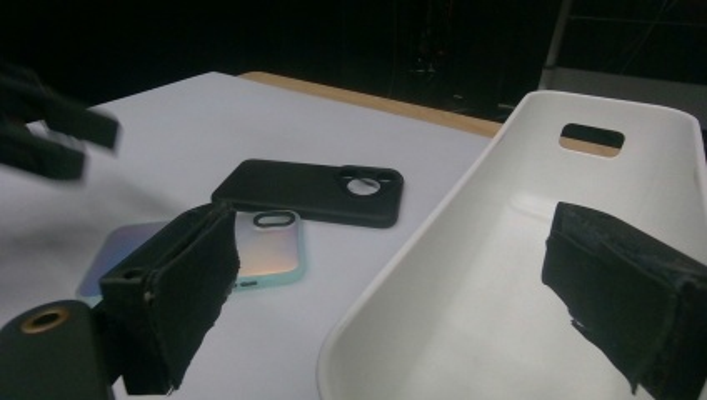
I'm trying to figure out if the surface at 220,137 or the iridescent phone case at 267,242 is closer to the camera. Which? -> The iridescent phone case at 267,242
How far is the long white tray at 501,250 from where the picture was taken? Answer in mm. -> 263 millimeters
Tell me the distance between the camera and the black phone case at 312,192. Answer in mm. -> 318 millimeters
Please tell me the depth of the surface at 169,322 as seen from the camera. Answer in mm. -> 64 millimeters
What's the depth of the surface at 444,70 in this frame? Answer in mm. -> 1978 millimeters
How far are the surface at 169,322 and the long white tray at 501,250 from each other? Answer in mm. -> 244 millimeters
